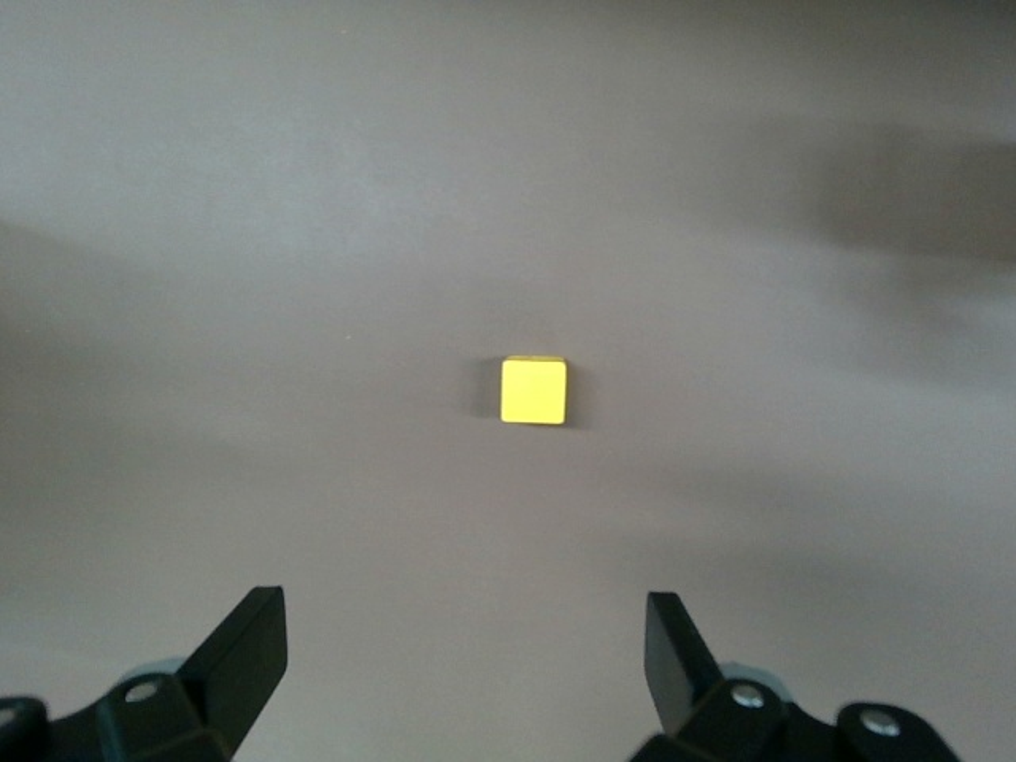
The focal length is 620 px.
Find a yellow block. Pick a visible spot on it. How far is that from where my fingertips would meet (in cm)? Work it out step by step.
Where the fingertips would meet: pixel (471, 607), depth ≈ 16.4 cm
Yellow block: pixel (534, 381), depth ≈ 49.4 cm
Forward = object depth - fingertip depth = 49.4 - 16.4 = 33.0 cm
Right of the fingertips ≈ 2.9 cm
Down from the fingertips ≈ -6.1 cm
Straight-line distance = √(forward² + right² + down²) = √(33.0² + 2.9² + (-6.1)²) = 33.7 cm
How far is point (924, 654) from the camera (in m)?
0.539
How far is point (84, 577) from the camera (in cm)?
58.9
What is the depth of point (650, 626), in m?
0.142
